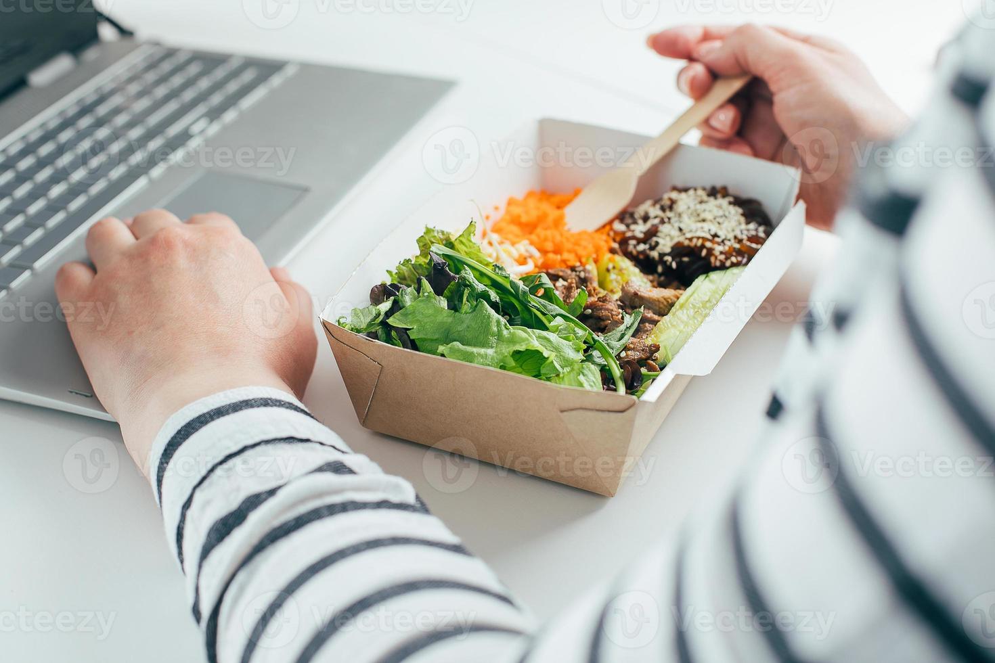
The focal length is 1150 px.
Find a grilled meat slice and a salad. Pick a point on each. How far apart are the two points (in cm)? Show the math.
Grilled meat slice: pixel (650, 298), depth ≈ 52.7 cm
Salad: pixel (568, 287), depth ≈ 53.3 cm
Offset across the image ≈ 3.7 cm
Depth offset = 53.3 - 52.7 = 0.6 cm
Distance = sqrt(offset across the image^2 + depth offset^2) = sqrt(3.7^2 + 0.6^2) = 3.7 cm
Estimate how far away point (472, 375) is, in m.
0.439
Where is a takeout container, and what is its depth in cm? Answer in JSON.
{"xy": [528, 402], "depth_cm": 43.8}
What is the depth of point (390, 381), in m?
0.461
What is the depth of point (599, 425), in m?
0.434
